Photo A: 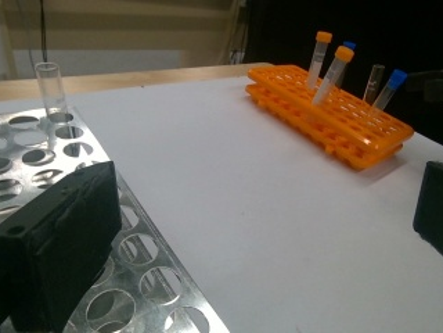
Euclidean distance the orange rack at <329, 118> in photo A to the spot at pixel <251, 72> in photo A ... 6.1 inches
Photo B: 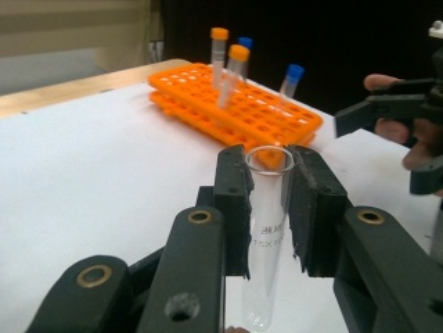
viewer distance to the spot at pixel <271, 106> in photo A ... 18.4 inches
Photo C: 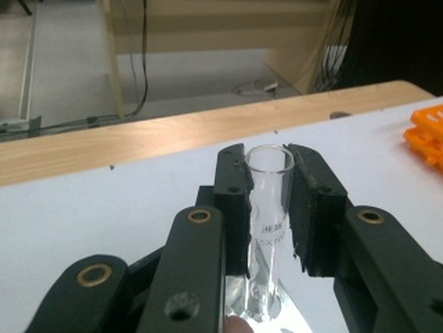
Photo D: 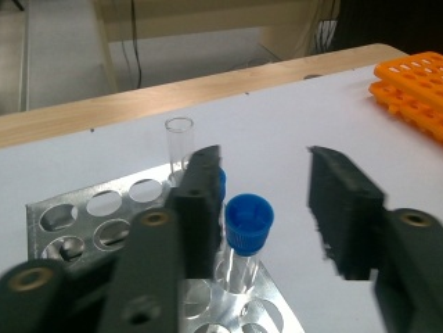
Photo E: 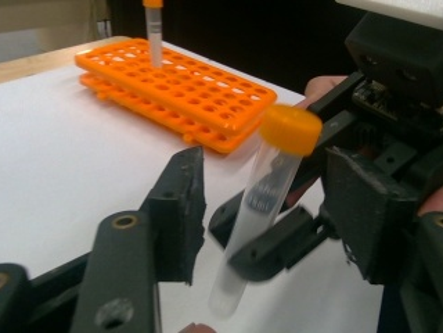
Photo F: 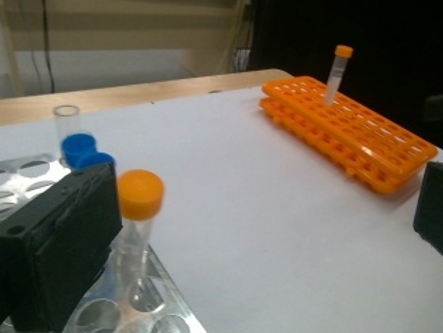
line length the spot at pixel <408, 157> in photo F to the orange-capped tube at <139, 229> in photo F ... 14.1 inches
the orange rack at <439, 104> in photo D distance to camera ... 12.6 inches
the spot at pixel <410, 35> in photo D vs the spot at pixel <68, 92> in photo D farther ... the spot at pixel <68, 92> in photo D
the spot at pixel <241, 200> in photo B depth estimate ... 3.1 inches
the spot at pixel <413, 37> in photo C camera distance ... 44.8 inches
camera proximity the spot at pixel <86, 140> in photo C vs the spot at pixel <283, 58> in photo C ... the spot at pixel <86, 140> in photo C
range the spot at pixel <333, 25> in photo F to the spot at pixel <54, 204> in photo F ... 54.7 inches
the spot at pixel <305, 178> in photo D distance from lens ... 11.5 inches
